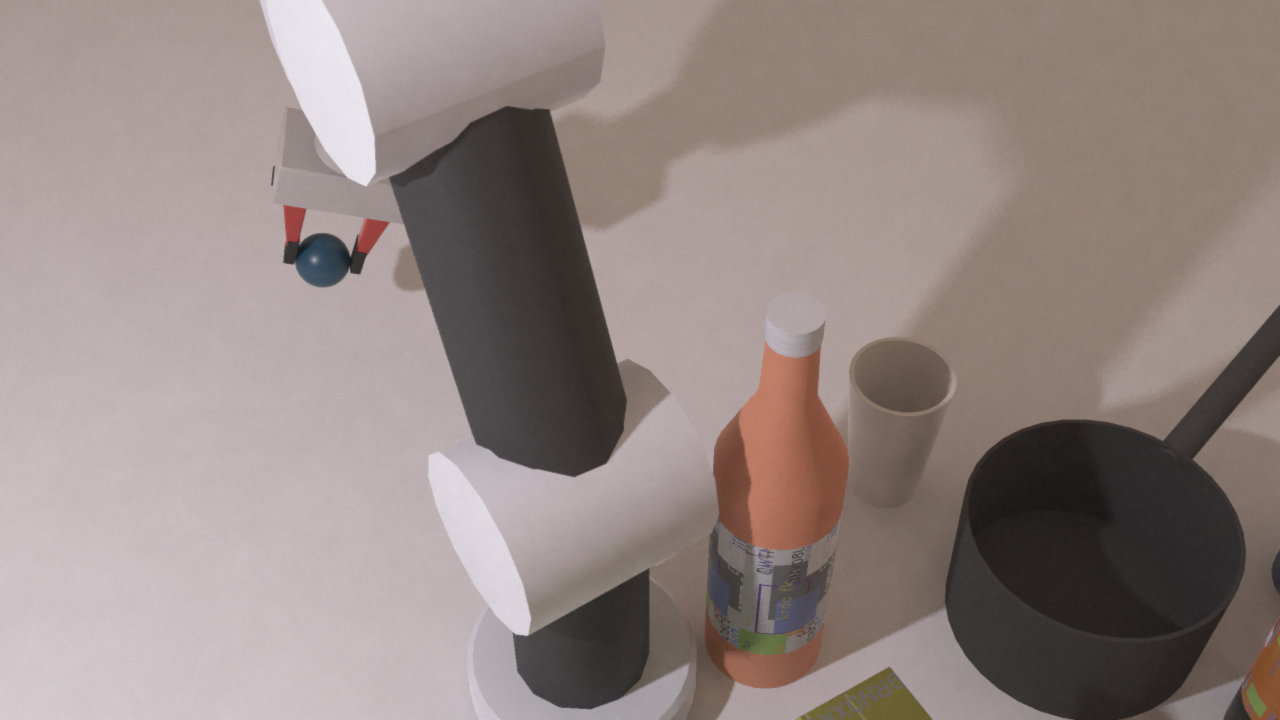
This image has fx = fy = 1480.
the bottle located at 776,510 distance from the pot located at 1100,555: 0.315 m.
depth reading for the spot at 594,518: 0.753 m.
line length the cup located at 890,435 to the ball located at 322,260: 0.417 m.
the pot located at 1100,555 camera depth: 1.004 m.
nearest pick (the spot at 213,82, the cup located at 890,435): The cup located at 890,435.
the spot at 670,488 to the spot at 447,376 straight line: 0.393 m.
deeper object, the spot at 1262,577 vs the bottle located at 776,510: The spot at 1262,577.
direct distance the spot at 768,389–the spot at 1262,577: 0.437 m.
